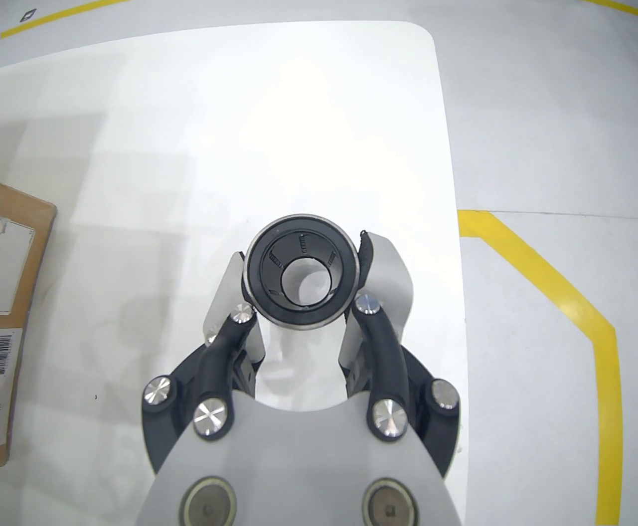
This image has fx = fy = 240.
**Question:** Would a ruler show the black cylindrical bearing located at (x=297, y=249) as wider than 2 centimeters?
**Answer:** yes

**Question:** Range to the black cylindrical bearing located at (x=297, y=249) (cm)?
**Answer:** 12 centimeters

